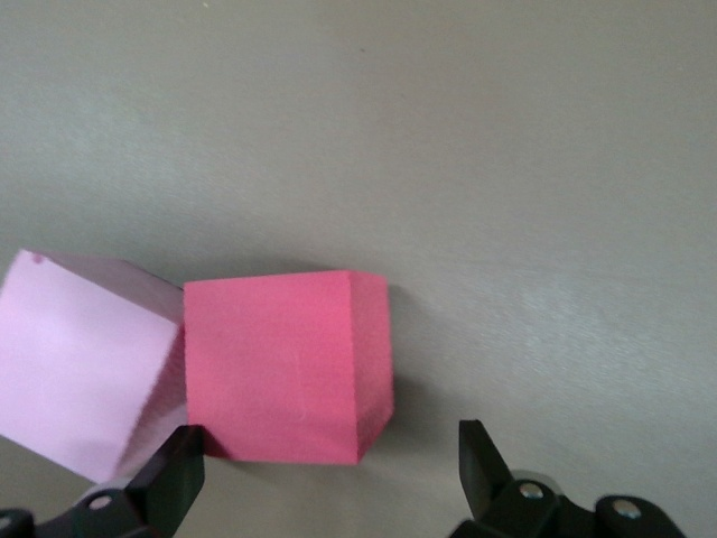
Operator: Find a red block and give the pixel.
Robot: (285, 363)
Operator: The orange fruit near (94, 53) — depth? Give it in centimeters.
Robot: I don't see an orange fruit.
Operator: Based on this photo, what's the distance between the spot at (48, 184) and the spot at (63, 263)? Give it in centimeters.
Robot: The spot at (63, 263) lies at a distance from the spot at (48, 184) of about 8.7 centimetres.
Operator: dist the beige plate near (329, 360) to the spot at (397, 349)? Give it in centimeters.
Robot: I don't see the beige plate anywhere in the frame.
